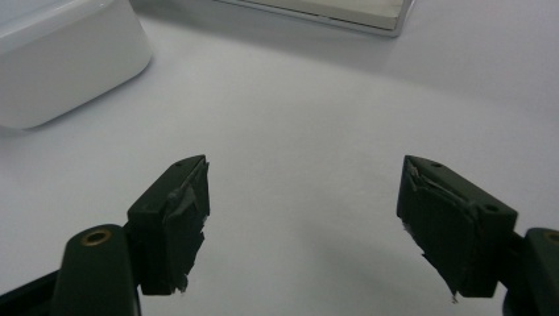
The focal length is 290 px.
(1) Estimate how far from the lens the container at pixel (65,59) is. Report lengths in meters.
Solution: Looks like 0.181 m.
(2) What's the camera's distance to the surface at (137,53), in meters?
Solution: 0.209 m, roughly.
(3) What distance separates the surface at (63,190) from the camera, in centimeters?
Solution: Roughly 17.3 cm from the viewpoint.
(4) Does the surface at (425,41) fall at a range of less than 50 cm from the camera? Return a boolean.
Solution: True
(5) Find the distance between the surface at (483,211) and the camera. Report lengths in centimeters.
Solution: 6.4 cm or so.
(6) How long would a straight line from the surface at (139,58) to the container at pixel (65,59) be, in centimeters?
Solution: Around 4.6 cm, point to point.
